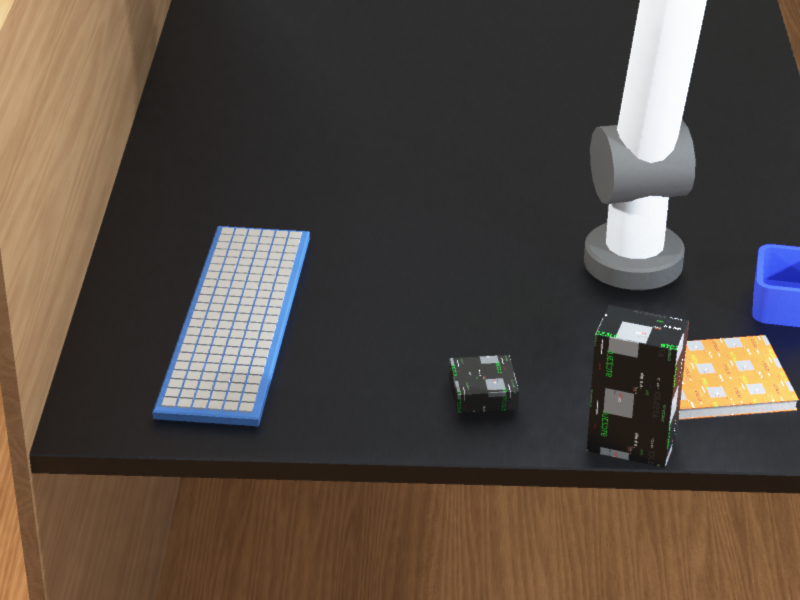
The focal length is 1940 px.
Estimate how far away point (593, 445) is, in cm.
230.4
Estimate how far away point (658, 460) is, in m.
2.284
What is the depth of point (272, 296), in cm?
255.6
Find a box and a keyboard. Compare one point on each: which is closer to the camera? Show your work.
Box: at (636, 385), depth: about 223.7 cm
Keyboard: at (233, 328), depth: about 249.4 cm
Depths: 223.7 < 249.4
Answer: box
